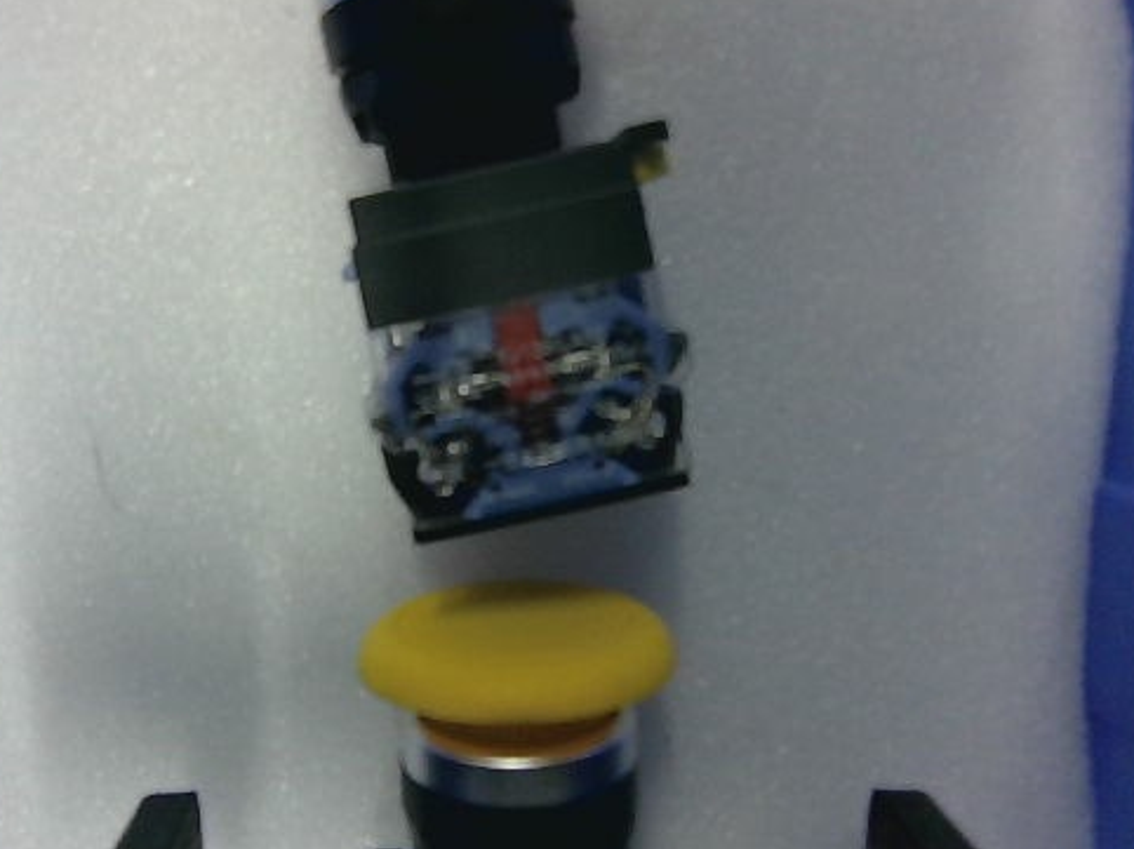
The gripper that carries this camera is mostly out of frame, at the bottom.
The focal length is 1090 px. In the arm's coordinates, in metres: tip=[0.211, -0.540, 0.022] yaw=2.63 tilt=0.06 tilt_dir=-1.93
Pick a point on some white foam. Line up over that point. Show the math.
White foam: pixel (154, 525)
Going straight down, the gripper lands at: (544, 814)
Offset right in the picture ≈ -0.054 m
Offset up in the picture ≈ 0.044 m
Picture right, in the arm's axes = (cos(yaw), sin(yaw)) = (cos(2.63), sin(2.63)) = (-0.872, 0.490)
Picture up, in the arm's axes = (-sin(yaw), cos(yaw)) = (-0.490, -0.872)
Move = offset right × picture right + offset up × picture up = -0.054 × (-0.872, 0.490) + 0.044 × (-0.490, -0.872) = (0.026, -0.065) m
New position = tip + move = (0.211, -0.540) + (0.026, -0.065) = (0.237, -0.605) m
Length of the move = √(0.026² + (-0.065)²) = 0.070 m
Lined up before the move (within 0.02 m)? 0.070 ≥ 0.02, so no
